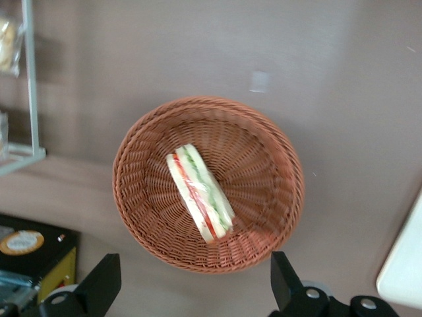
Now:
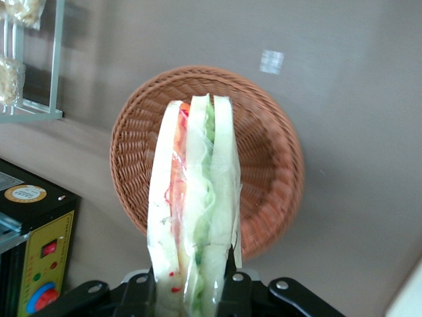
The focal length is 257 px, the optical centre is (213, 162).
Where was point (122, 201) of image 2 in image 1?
[133, 231]
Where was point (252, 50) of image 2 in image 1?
[240, 72]
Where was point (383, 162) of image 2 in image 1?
[364, 159]
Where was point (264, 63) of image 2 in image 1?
[253, 84]
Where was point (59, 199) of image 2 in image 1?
[59, 239]
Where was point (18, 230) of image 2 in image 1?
[29, 283]
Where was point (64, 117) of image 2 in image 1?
[48, 154]
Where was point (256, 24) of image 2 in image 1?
[242, 48]
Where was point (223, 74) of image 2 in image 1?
[221, 102]
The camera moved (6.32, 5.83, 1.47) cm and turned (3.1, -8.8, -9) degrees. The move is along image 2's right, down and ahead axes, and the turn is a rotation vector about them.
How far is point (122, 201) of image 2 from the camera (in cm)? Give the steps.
Same point in image 1: (133, 231)
Lens distortion: small
Corrected for the turn = (133, 231) rotated by (-3.1, 8.8, 9) degrees = (163, 233)
Shift in x = 163 - 122 = 41 px
Pixels from centre = 163 - 213 = -50 px
Depth = (focal length * move right - pixels from centre * move ahead) / shift = (257 * 6.32 - (-50) * 1.47) / 41 = (1624.24 - (-73.5)) / 41 = 1697.74 / 41 = 41.4 cm
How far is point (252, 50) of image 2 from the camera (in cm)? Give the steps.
Same point in image 1: (240, 72)
Lens distortion: small
Corrected for the turn = (240, 72) rotated by (-3.1, 8.8, 9) degrees = (293, 93)
Shift in y = 93 - 50 = 43 px
Pixels from centre = 93 - 162 = -69 px
Depth = (focal length * move down - pixels from centre * move ahead) / shift = (257 * 5.83 - (-69) * 1.47) / 43 = (1498.31 - (-101.43)) / 43 = 1599.74 / 43 = 37.2 cm
